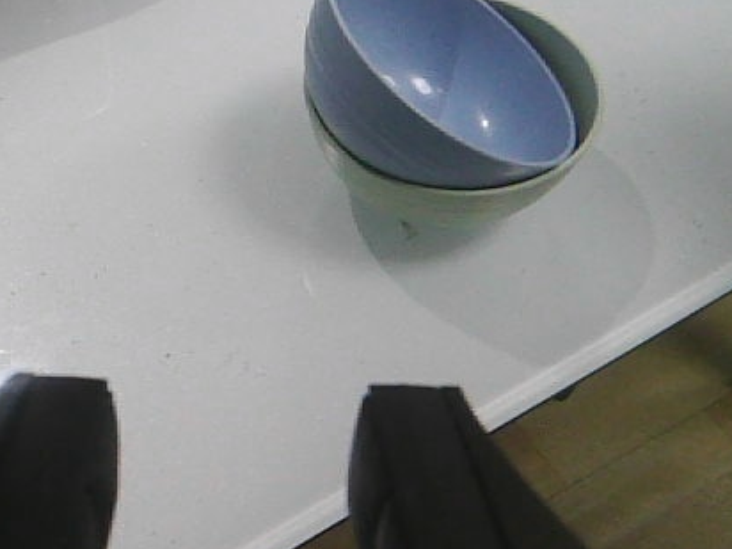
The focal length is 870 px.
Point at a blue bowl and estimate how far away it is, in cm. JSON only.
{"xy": [425, 82], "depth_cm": 45.2}
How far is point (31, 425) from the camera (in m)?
0.10
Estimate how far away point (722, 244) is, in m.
0.41
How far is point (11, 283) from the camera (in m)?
0.41
